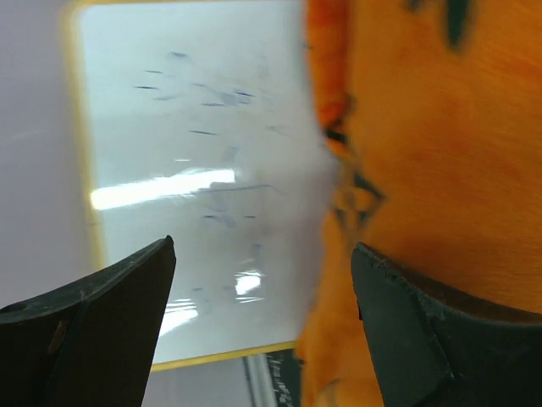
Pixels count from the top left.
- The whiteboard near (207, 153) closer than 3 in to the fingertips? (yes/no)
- No.
